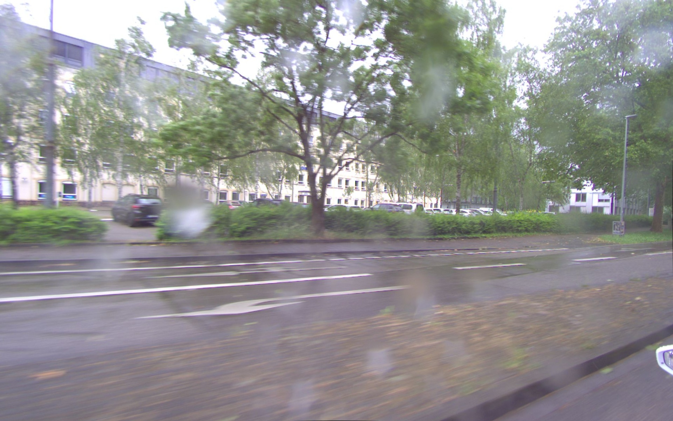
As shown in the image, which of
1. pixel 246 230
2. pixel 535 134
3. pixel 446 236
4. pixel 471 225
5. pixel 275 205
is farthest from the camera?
pixel 535 134

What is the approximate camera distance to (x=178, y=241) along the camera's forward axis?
12.2 m

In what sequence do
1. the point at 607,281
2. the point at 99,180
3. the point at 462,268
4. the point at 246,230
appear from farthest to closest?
the point at 99,180
the point at 246,230
the point at 462,268
the point at 607,281

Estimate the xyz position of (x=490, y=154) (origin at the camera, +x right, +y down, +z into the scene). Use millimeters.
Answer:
(9909, -3631, 22504)

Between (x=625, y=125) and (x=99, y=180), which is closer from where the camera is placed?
(x=625, y=125)

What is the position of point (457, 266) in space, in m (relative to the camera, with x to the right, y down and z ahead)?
(3.07, 1.32, 8.95)

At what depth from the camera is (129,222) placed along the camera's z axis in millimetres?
16936

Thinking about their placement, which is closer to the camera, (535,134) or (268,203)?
(268,203)

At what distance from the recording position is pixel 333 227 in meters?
15.9

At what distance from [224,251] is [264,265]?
2969 mm

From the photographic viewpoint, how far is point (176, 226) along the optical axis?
40.7ft

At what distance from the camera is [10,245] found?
32.4 feet

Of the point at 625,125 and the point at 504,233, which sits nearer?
the point at 504,233

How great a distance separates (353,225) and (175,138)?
8560 mm

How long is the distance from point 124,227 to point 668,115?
39.1 m

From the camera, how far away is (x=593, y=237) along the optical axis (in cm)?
2166

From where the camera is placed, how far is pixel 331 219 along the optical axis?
54.5 feet

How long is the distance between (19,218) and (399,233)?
14.5 meters

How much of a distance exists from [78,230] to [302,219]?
813 centimetres

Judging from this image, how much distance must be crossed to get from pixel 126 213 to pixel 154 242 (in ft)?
22.2

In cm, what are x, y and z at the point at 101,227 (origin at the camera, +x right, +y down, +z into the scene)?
(-794, 47, 1154)

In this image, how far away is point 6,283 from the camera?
10.2 metres

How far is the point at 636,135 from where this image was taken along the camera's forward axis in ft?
106
